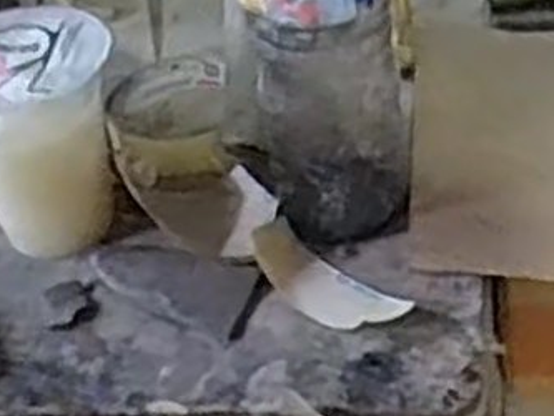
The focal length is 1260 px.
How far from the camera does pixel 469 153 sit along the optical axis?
25.93 inches

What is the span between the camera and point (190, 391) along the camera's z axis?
555 mm

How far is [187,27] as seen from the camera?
2.677 ft

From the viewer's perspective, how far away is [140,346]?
57.9 cm

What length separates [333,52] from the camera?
1.792ft

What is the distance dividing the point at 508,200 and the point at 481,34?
16.6 cm

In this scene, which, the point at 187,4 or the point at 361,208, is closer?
the point at 361,208

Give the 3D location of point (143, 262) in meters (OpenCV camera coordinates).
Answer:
(-0.064, 0.026, 0.617)

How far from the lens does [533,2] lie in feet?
2.696

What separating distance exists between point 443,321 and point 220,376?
101mm

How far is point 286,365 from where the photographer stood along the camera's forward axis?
1.843 ft

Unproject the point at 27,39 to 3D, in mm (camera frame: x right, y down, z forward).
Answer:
(-120, -82, 614)

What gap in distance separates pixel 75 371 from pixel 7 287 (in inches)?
2.97

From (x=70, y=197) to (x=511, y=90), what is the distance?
0.849ft

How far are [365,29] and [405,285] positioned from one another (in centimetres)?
12.2

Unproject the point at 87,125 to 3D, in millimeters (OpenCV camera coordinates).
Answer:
(-90, -39, 606)

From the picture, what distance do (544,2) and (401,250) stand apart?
29.2 cm

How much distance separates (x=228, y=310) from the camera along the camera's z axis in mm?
587

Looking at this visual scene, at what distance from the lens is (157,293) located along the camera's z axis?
59.9 cm
